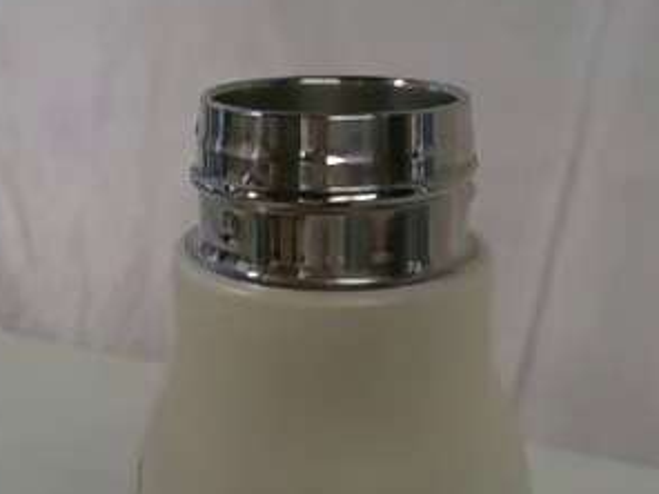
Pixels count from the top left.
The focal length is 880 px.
Compute the depth of the thermos @ (332,459) in camera coordinates.
~119 mm.
Compare the depth of the surface at (548,250) and the surface at (386,334). Which is farther?
The surface at (548,250).
Range to the surface at (417,461)?
~123 mm.
Guess how far the surface at (148,250) is from the lens.
~621 mm.
Could you check which is nearer to the camera, the surface at (101,125) or the surface at (553,174)?
The surface at (553,174).
Check: the surface at (495,74) nearer than 1100 mm to camera? Return a boolean.
True
